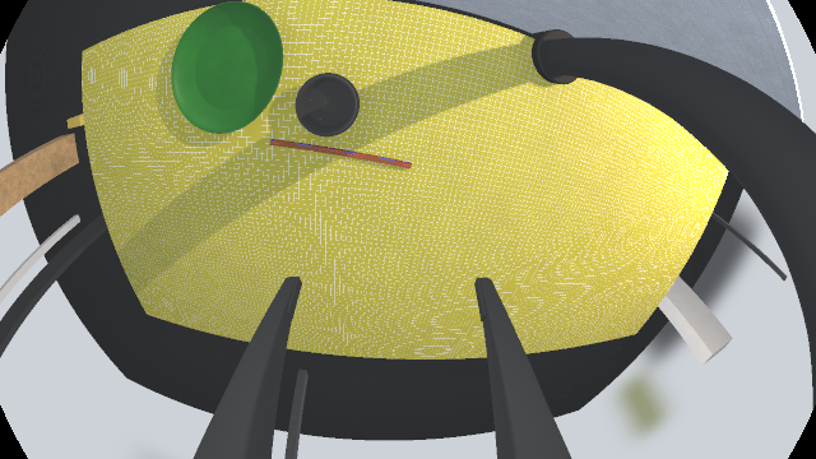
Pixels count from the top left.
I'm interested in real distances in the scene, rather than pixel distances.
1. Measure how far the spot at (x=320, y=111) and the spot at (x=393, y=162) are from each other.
13 cm
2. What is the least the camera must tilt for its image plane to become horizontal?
31 degrees
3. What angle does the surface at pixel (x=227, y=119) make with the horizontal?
27 degrees
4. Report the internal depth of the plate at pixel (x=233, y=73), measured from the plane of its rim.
2 cm
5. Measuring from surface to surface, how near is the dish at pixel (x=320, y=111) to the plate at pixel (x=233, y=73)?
3 cm
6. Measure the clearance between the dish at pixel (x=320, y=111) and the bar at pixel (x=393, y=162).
3 cm
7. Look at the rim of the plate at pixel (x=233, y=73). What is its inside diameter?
20 cm
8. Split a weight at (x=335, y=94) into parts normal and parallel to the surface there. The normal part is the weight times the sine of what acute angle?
90 degrees
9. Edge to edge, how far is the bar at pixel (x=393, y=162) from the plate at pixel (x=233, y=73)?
4 cm
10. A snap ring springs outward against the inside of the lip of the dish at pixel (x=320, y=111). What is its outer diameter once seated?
8 cm
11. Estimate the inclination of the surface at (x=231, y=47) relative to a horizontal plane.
0 degrees
